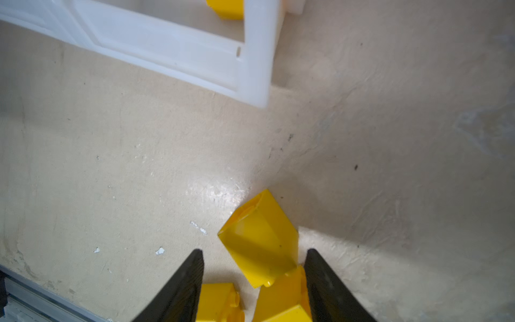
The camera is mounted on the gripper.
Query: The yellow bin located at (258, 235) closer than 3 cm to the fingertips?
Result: yes
